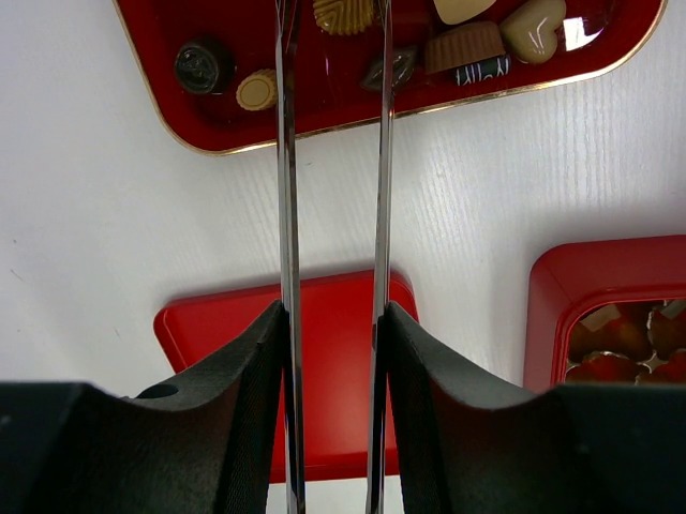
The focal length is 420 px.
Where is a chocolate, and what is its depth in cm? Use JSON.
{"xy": [475, 42], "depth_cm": 18.5}
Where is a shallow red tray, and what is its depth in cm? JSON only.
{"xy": [332, 64], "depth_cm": 21.5}
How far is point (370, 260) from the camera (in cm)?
26.6
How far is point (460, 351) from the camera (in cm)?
29.0
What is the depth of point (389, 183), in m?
0.238
